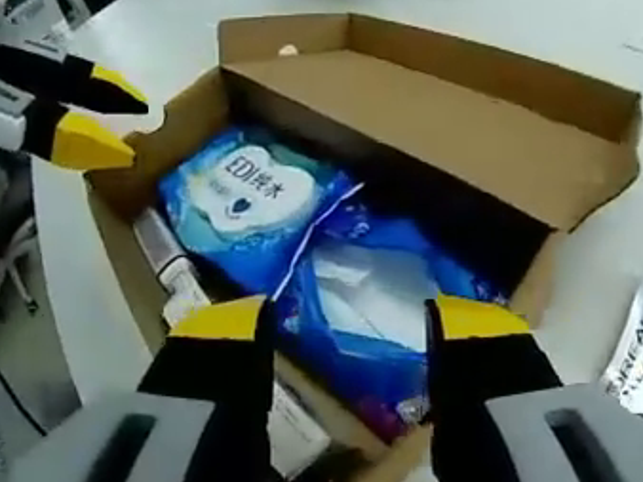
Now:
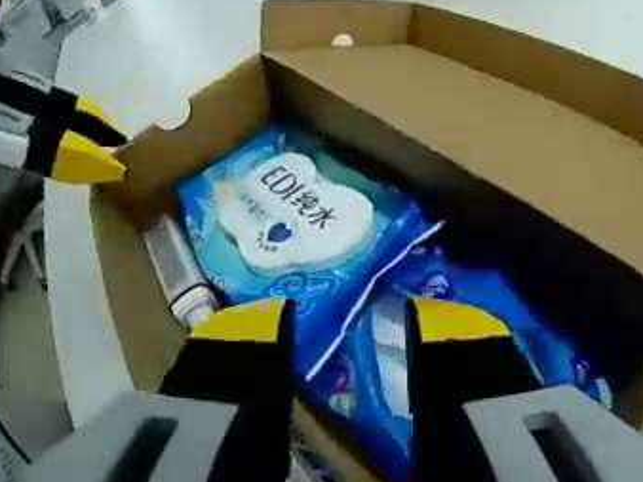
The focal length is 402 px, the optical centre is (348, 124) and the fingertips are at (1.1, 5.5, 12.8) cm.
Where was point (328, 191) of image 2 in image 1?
[278, 171]
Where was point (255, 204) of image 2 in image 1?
[222, 187]
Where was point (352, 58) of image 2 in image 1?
[297, 64]
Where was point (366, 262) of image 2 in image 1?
[308, 219]
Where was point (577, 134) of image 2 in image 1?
[488, 113]
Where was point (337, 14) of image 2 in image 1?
[284, 28]
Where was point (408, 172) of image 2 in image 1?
[340, 151]
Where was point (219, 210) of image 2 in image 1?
[193, 196]
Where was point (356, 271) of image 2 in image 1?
[301, 227]
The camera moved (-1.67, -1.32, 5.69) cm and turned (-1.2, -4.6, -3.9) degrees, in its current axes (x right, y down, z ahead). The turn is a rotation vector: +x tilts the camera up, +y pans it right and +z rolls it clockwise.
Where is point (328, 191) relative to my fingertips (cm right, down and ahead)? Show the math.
In image 1: (278, 171)
Lens distortion: small
With the camera's turn undone = (278, 171) rotated by (1.2, 4.6, 3.9) degrees = (308, 158)
Disparity in y = 158 - 191 = -33 px
Pixels from centre = 158 - 124 = 34 px
Depth = (focal length × move down - pixels from centre × move ahead) / disparity = (402 × (-1.32) - 34 × 5.69) / (-33) = (-530.64 - 193.46) / (-33) = -724.1 / (-33) = 21.9 cm
Right of the camera = (x - centre x) × depth / focal length = (328 - 348) × 21.9 / 402 = -1.1 cm
Down from the camera = (y - centre y) × depth / focal length = (191 - 124) × 21.9 / 402 = 3.6 cm
Offset = (right, down, depth) - fingertips = (-1.1, 3.6, 21.9) - (1.1, 5.5, 12.8) = (-2.2, -1.9, 9.1) cm
Between the fingers? no
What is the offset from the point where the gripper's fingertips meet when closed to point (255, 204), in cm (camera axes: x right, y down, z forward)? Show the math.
In image 1: (222, 187)
Lens distortion: small
With the camera's turn undone = (222, 187) rotated by (1.2, 4.6, 3.9) degrees = (253, 170)
Disparity in y = 170 - 204 = -34 px
Pixels from centre = 170 - 124 = 46 px
Depth = (focal length × move down - pixels from centre × move ahead) / disparity = (402 × (-1.32) - 46 × 5.69) / (-34) = (-530.64 - 261.74) / (-34) = -792.38 / (-34) = 23.3 cm
Right of the camera ≈ -5.6 cm
Down from the camera ≈ 4.8 cm
Offset = (right, down, depth) - fingertips = (-5.6, 4.8, 23.3) - (1.1, 5.5, 12.8) = (-6.7, -0.7, 10.5) cm
Between the fingers? no
